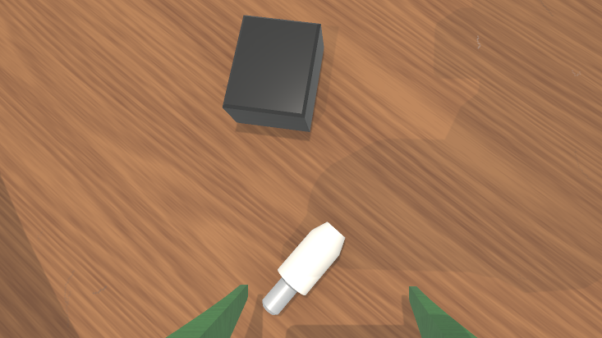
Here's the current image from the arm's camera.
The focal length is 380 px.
Compared with the fingertips, pixel (x=231, y=28) sits off to the side by 5.2 cm to the left.
Moving straight along its axis, the tool tip reaches the level of the block at (x=275, y=73) after 2.7 cm.
To center the block at (x=275, y=73) on the tool axis, the gripper moves 2.3 cm to the left and 8.3 cm up.
The TCP must translate sideways to align with the plug at (x=305, y=267), by 1.0 cm to the left.
The side of the gripper that pixel (x=516, y=328) is on is the right.
